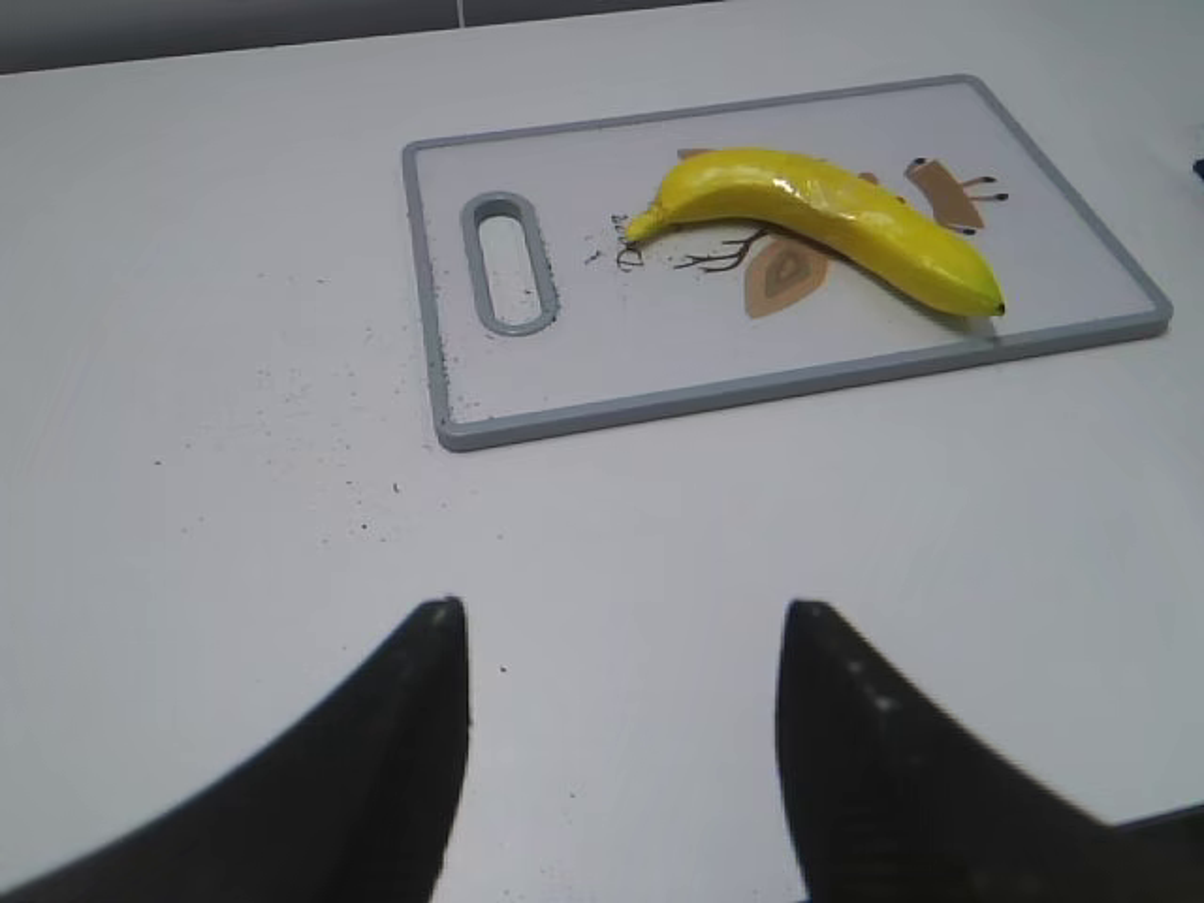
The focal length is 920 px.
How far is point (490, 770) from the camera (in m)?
0.333
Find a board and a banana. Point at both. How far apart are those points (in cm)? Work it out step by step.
Board: pixel (623, 405), depth ≈ 42.8 cm
Banana: pixel (826, 217), depth ≈ 47.1 cm
Offset across the image ≈ 14.2 cm
Depth offset = 47.1 - 42.8 = 4.3 cm
Total distance = sqrt(offset across the image^2 + depth offset^2) = sqrt(14.2^2 + 4.3^2) = 14.8 cm
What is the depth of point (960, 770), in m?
0.080
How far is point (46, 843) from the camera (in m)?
0.323
